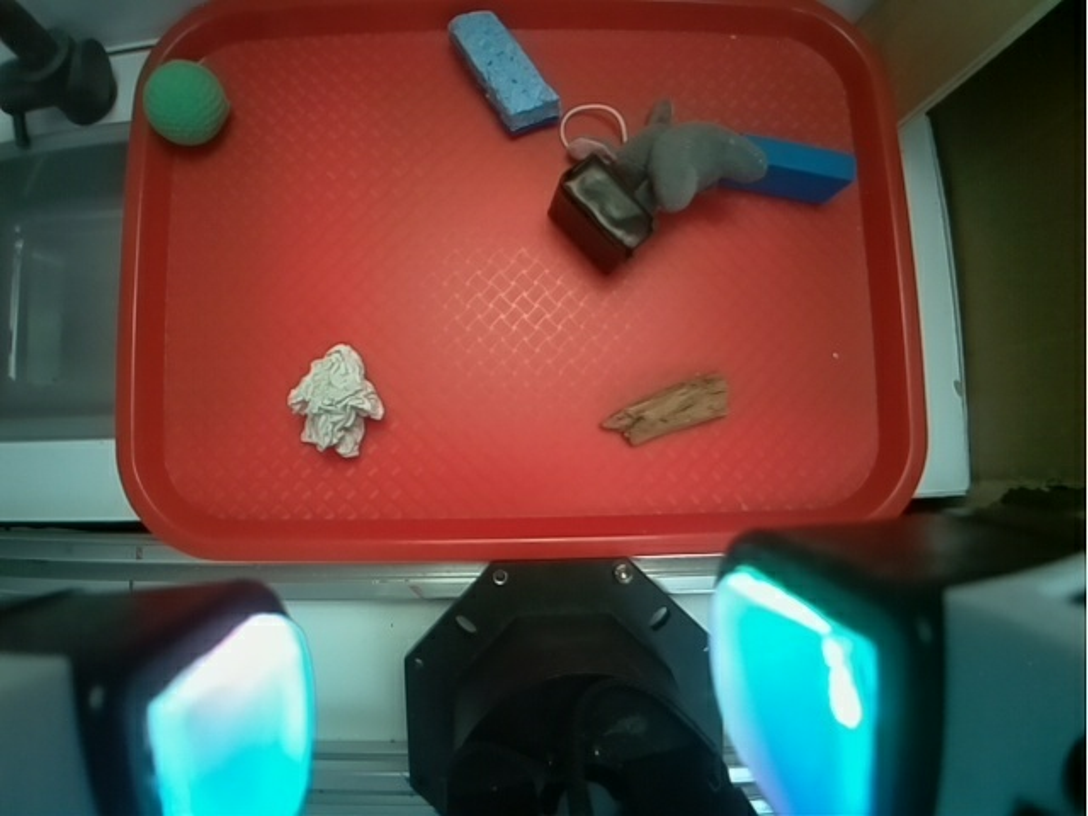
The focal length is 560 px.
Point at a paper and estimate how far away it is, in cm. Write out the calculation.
Pixel: (335, 400)
Opposite edges: (311, 444), (363, 362)
Apparent span = √((363 − 311)² + (444 − 362)²) = 97 px
True span ≈ 4.6 cm
Depth = focal length × true span / apparent span = 560 × 4.6 / 97 = 26.6 cm
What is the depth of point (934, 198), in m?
0.29
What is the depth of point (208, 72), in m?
0.27
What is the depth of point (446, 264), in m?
0.29
